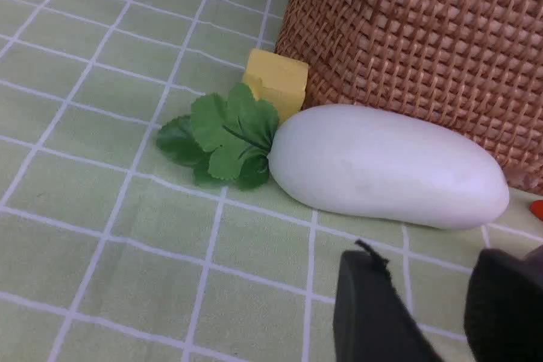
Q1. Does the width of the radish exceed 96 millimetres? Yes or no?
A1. No

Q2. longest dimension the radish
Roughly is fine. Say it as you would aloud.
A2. One hundred fourteen millimetres

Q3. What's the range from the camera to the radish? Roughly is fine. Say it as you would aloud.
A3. Two hundred forty-four millimetres

